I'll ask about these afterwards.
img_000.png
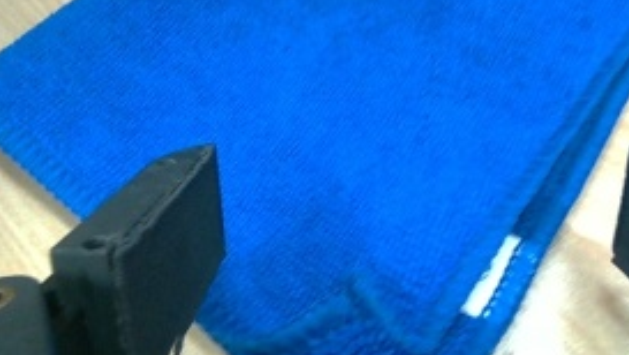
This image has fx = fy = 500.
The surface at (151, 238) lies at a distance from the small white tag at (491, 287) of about 6.7 cm.
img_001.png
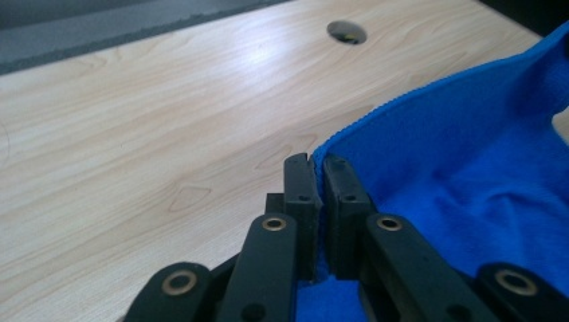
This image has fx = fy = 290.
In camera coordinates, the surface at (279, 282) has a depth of 5.4 cm.
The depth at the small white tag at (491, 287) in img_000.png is 10.1 cm.
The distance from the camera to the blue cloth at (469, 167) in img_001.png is 24.3 cm.
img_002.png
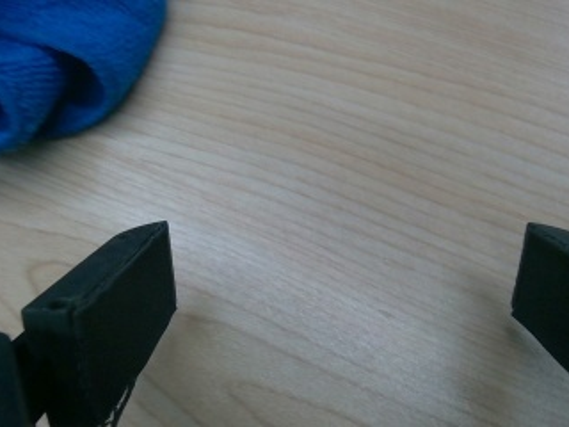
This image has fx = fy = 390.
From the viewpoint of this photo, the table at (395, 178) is 12.3 cm away.
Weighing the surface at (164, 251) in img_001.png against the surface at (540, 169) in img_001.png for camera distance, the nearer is the surface at (164, 251) in img_001.png.
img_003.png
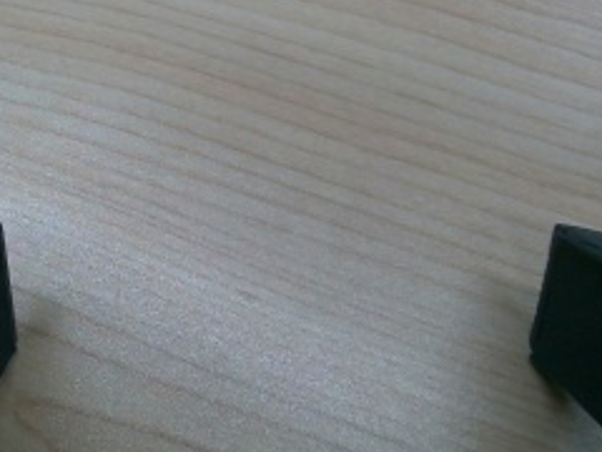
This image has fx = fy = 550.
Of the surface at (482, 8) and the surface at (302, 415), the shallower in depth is the surface at (302, 415).
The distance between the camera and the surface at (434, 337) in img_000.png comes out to 8.8 cm.
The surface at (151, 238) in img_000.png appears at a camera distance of 7.0 cm.
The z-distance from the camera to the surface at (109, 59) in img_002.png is 13.1 cm.
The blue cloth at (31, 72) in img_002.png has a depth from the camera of 11.8 cm.
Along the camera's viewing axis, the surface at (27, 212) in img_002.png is 12.5 cm out.
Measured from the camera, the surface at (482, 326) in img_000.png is 9.5 cm away.
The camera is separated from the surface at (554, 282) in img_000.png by 10.8 cm.
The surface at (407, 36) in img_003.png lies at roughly 13.3 cm from the camera.
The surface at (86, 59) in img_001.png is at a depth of 26.7 cm.
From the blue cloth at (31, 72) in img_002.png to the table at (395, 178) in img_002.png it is 11.5 cm.
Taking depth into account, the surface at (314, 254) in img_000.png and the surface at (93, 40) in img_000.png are 10.5 cm apart.
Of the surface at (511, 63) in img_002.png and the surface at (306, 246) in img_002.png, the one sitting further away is the surface at (511, 63) in img_002.png.
